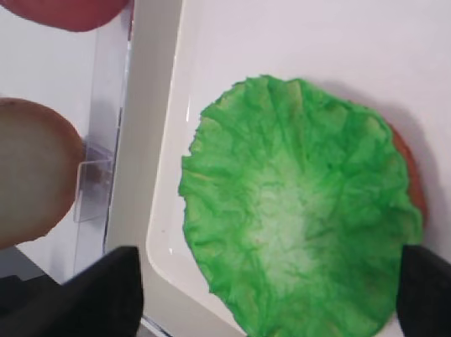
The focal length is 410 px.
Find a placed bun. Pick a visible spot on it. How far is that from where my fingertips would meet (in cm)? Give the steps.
Where the fingertips would meet: at (269, 272), depth: about 12.2 cm
Placed bun: at (42, 148), depth: about 25.7 cm
Forward = object depth - fingertip depth = 25.7 - 12.2 = 13.5 cm
Right of the fingertips: about -14.2 cm
Down from the fingertips: about -5.0 cm
Straight-line distance = sqrt(forward^2 + right^2 + down^2) = sqrt(13.5^2 + (-14.2)^2 + (-5.0)^2) = 20.2 cm
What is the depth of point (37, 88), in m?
0.320
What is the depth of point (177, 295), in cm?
25.5
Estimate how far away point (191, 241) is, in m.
0.200
